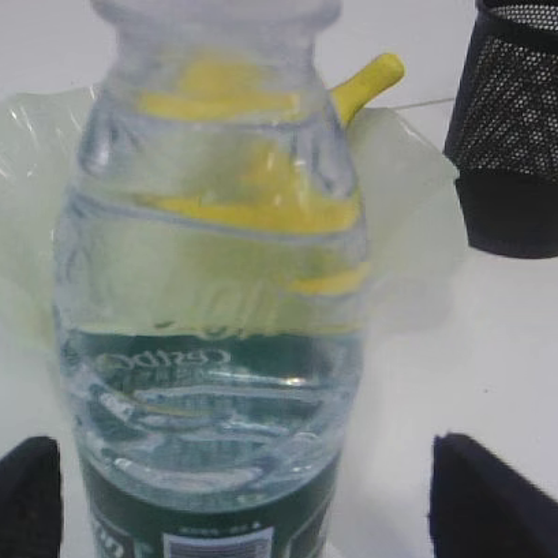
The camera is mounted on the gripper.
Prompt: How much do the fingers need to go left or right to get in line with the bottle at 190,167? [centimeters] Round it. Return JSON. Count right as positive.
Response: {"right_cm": -3}

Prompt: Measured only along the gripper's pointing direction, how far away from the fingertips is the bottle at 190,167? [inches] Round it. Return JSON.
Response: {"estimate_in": 10}

